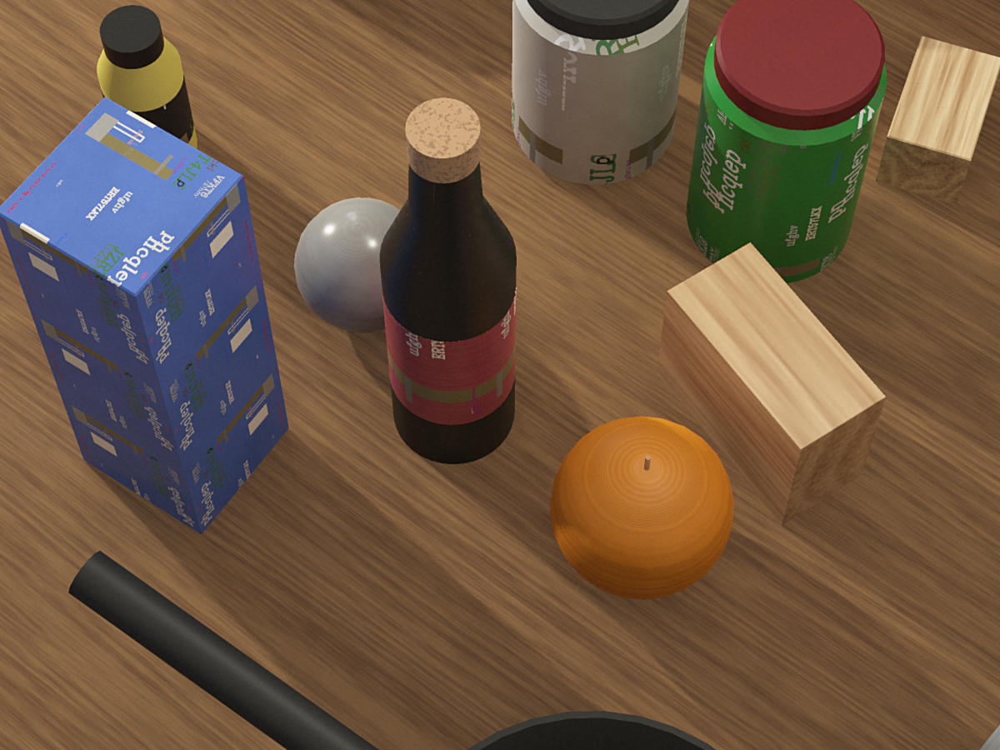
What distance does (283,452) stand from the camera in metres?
1.040

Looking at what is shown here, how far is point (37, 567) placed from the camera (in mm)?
1009

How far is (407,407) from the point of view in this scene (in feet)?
3.298

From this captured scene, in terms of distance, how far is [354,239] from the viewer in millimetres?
1023

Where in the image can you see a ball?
(345,263)

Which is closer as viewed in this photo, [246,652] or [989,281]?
[246,652]

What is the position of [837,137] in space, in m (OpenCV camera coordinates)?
(0.156, -0.109, 0.982)

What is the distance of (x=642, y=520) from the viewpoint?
37.04 inches

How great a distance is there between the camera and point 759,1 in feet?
3.272

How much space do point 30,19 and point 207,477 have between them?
0.332 metres

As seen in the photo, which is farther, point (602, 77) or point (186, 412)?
point (602, 77)

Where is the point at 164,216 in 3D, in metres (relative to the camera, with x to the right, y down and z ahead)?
(-0.134, -0.063, 0.852)

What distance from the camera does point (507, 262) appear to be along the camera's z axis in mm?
922

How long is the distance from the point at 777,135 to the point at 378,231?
0.196 metres

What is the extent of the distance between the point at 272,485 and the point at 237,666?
0.179 metres

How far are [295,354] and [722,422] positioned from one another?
21.7 centimetres

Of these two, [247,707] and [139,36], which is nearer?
[247,707]

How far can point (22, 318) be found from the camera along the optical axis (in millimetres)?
1079
